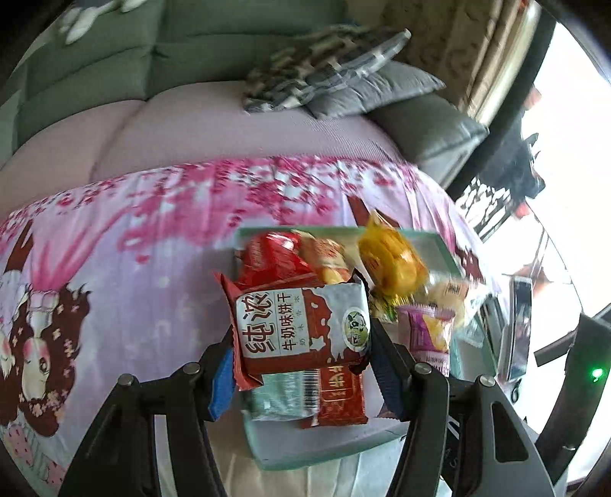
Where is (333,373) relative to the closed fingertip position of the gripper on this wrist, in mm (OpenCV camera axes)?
(25, 59, 53)

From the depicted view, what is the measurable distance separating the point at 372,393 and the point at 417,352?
7.6 centimetres

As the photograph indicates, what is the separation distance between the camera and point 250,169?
353mm

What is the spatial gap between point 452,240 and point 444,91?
63.0 centimetres

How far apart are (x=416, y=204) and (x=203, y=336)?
0.407 meters

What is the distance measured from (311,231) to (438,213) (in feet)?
0.954

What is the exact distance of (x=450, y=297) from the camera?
0.699 feet

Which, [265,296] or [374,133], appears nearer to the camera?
[265,296]

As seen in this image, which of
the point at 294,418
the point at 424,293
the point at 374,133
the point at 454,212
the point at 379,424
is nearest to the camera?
the point at 294,418

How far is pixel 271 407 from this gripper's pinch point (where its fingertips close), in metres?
0.075

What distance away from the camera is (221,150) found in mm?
369

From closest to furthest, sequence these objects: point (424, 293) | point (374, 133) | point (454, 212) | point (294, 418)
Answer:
point (294, 418) → point (424, 293) → point (454, 212) → point (374, 133)

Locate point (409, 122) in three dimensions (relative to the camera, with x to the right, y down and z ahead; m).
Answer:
(0.284, -0.381, 0.505)

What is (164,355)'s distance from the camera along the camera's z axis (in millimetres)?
179

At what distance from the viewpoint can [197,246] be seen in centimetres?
25.1

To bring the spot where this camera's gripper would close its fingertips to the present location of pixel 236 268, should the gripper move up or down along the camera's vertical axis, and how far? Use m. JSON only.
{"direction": "up", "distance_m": 0.029}

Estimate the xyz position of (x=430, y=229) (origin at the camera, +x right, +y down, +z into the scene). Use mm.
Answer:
(220, -58, 365)

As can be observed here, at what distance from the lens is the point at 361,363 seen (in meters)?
0.099

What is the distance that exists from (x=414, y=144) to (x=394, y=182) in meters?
0.214

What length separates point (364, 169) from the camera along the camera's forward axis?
0.414 metres

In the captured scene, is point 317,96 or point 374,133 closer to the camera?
point 317,96

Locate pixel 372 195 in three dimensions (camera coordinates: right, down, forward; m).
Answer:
(0.117, -0.116, 0.380)

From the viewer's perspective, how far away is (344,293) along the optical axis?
10.4cm

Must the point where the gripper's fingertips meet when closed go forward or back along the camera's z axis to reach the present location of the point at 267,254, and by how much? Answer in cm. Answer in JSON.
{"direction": "forward", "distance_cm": 6.8}

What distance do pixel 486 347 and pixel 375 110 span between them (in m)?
0.645

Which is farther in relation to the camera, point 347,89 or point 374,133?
point 374,133

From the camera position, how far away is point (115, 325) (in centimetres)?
17.7
